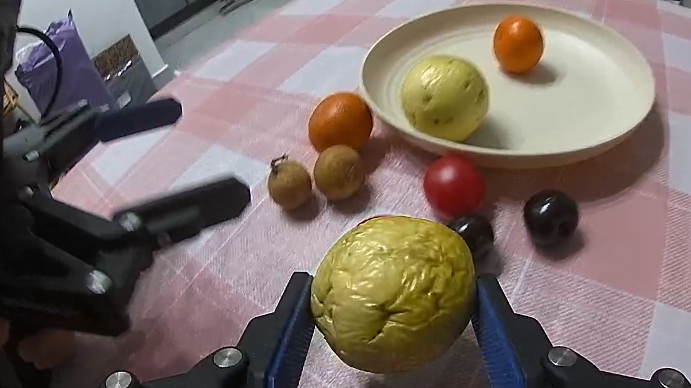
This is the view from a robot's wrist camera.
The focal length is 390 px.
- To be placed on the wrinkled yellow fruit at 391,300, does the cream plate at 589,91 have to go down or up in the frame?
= down
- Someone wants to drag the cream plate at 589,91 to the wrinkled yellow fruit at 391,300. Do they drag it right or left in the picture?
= left
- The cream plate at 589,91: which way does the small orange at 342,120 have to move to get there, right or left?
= right
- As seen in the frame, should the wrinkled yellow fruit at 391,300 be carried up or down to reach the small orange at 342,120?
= up
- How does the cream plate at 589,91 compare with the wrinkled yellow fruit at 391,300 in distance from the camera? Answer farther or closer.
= farther
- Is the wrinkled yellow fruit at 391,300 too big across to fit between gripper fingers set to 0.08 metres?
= no
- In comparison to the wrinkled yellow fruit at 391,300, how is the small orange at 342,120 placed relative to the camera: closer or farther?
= farther
